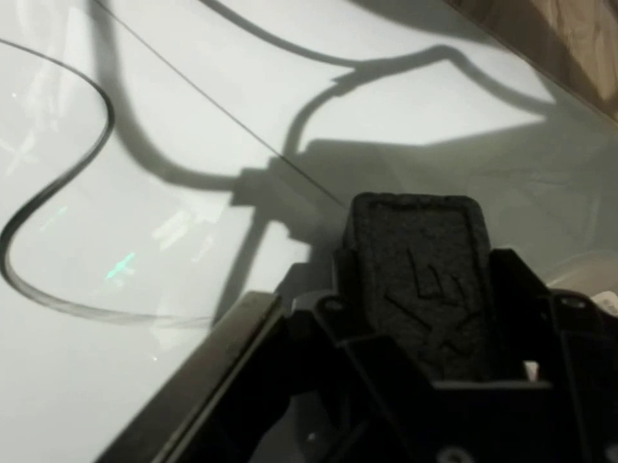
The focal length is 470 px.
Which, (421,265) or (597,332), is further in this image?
(421,265)

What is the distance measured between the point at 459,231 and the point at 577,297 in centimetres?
4.9

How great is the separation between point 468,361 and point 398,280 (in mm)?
33

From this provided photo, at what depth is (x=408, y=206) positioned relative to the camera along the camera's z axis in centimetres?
16.9

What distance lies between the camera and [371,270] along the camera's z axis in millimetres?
151

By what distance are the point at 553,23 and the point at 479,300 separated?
0.55m

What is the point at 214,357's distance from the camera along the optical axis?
102 millimetres

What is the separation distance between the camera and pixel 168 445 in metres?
0.08

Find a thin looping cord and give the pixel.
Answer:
(2, 254)

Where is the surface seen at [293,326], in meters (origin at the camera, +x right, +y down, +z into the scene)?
(-0.004, 0.024, 0.122)

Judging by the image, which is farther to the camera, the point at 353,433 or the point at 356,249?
the point at 356,249

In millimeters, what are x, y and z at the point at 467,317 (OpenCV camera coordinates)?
(49, 27, 143)

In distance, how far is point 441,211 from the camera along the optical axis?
0.17 meters

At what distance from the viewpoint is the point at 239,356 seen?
0.336 feet

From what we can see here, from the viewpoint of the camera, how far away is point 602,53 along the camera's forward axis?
0.57 m

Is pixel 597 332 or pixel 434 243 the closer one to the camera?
pixel 597 332

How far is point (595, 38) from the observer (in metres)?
0.59

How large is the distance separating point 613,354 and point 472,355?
47mm

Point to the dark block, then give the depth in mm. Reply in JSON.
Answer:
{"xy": [420, 283], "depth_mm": 150}
